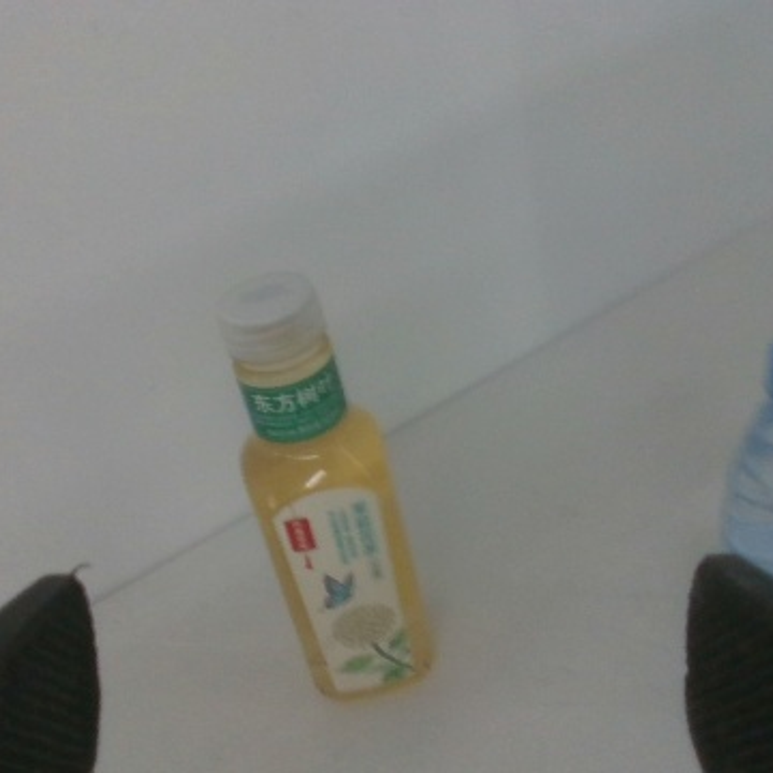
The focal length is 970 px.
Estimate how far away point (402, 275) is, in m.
0.59
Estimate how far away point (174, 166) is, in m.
0.48
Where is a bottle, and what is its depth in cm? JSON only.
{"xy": [314, 464], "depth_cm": 38.1}
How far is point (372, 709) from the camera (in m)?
0.45
